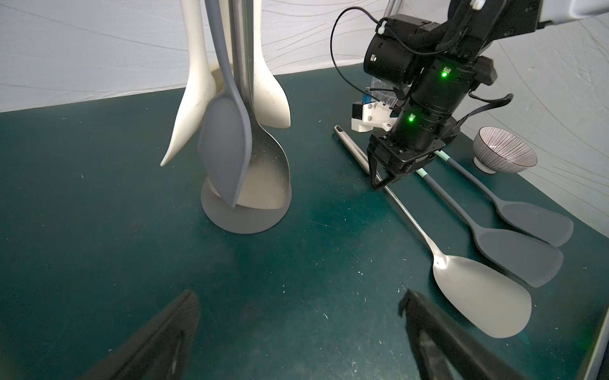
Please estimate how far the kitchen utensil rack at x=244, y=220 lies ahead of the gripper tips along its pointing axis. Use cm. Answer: 18.7
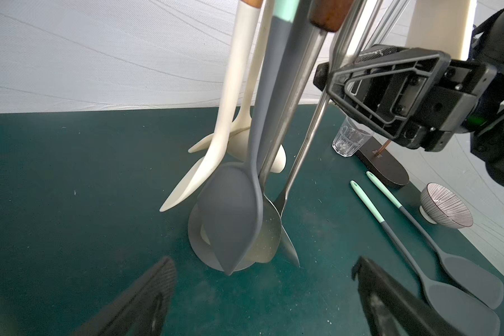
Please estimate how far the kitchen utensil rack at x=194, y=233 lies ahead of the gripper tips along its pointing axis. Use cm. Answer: 15.2
